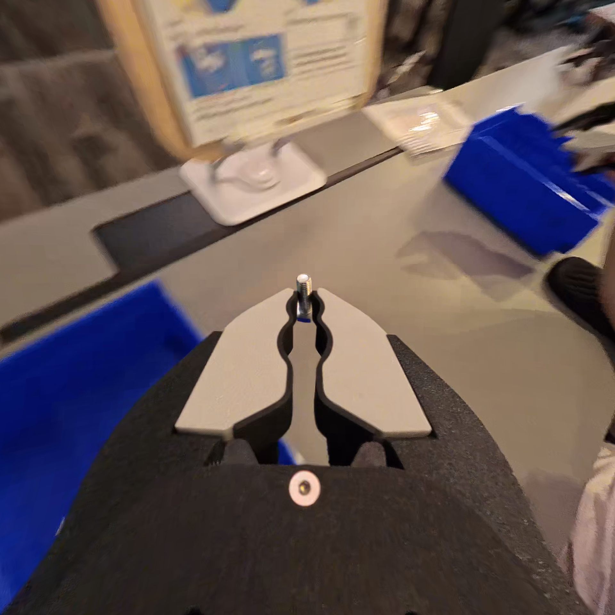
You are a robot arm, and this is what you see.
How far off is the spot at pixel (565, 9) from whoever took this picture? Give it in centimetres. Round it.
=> It's roughly 377 centimetres from the lens.
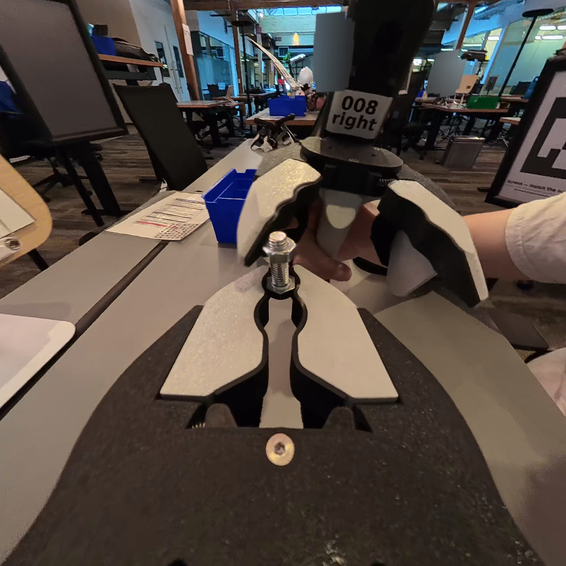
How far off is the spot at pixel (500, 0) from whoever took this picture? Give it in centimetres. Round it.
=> It's roughly 460 centimetres from the lens.
